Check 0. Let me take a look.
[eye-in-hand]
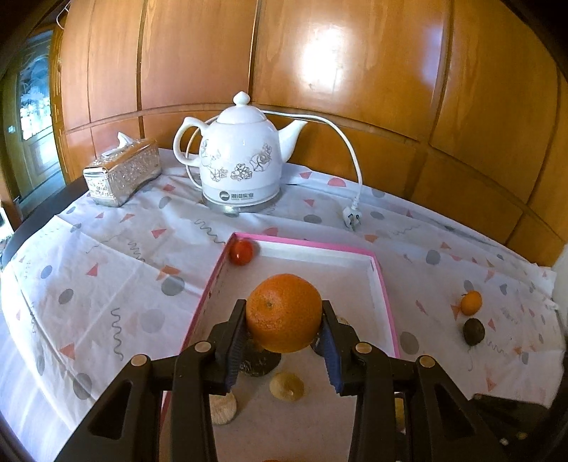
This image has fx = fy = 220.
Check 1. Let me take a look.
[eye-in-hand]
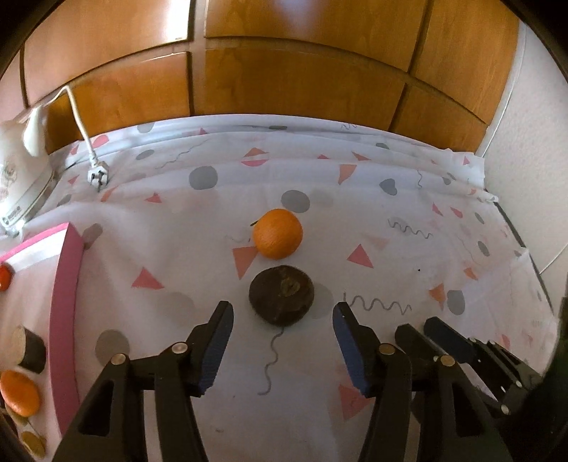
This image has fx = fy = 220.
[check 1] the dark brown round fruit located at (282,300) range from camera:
13.2cm.
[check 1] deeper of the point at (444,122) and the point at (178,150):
The point at (444,122).
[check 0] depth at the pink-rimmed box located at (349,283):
25.7cm.
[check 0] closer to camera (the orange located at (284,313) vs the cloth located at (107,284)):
The orange.
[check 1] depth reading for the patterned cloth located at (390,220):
22.6cm.
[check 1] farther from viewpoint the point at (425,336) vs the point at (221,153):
The point at (221,153).
